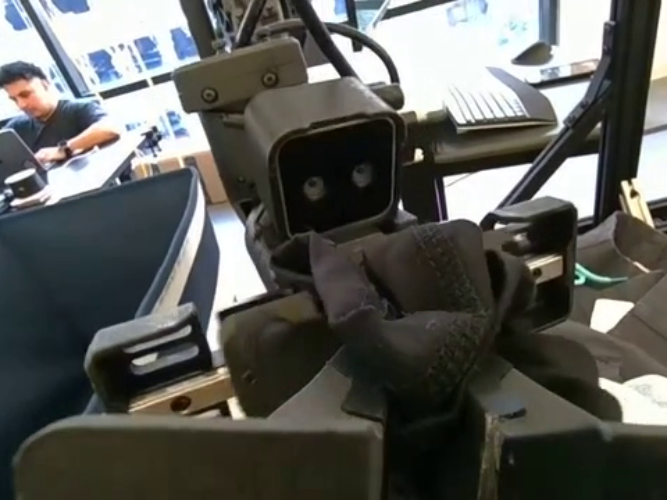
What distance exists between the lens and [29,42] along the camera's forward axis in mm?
2849

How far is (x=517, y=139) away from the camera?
2.672 ft

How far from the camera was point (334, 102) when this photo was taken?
0.521ft

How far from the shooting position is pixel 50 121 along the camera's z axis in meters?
2.254

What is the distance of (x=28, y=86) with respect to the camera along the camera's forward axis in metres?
2.164

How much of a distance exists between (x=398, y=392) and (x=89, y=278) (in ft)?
1.844

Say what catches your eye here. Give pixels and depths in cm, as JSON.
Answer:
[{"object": "dark garment", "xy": [449, 396], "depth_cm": 6.9}]

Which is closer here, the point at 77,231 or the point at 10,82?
the point at 77,231

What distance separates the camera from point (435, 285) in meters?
0.088

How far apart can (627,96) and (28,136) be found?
2578 millimetres

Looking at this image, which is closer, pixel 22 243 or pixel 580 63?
pixel 22 243

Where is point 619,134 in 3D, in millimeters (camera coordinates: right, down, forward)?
(335, -136, 512)

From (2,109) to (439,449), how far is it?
3752 mm

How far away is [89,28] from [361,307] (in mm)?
3471

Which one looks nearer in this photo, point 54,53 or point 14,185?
point 14,185

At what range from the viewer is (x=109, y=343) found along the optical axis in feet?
0.437

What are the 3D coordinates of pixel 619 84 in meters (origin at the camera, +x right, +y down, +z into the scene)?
(0.316, -0.184, 0.482)

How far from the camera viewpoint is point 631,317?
421mm
